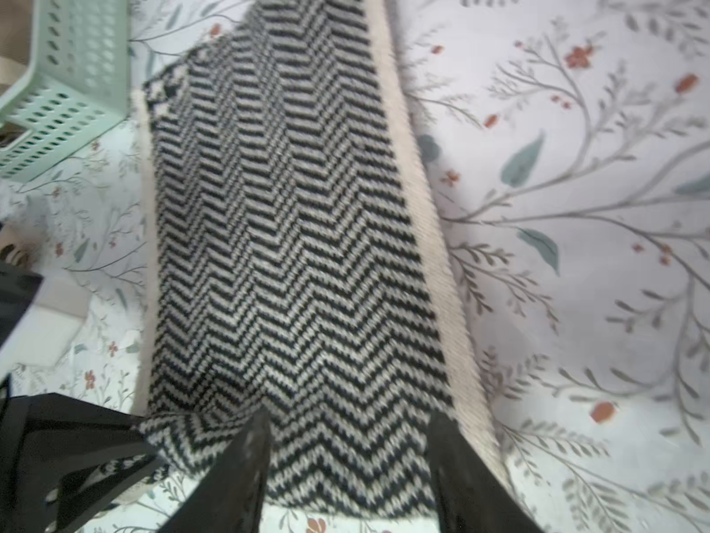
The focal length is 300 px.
[request] Can you tell how far the spot at (122, 429) is from the camera?
Options: 11 inches | 19 inches | 33 inches | 7 inches
[reply] 7 inches
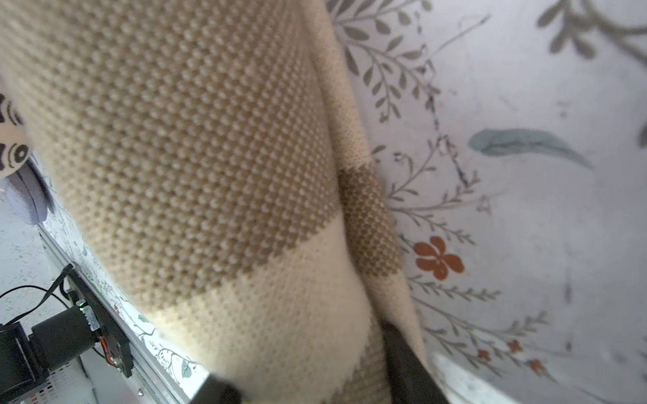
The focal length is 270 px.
[request] Can you tell how far the spot at (540, 199) is from the camera?
Options: 4 inches | 2 inches | 1 inch | 3 inches
[reply] 3 inches
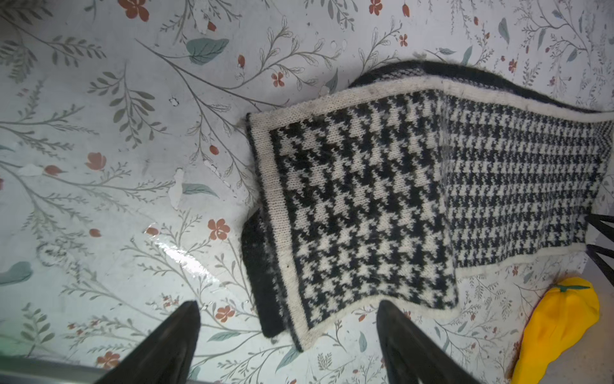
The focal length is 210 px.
[request] Can you tell how far the spot at (509, 173) is from the camera?
Options: 12 inches | 7 inches
[reply] 12 inches
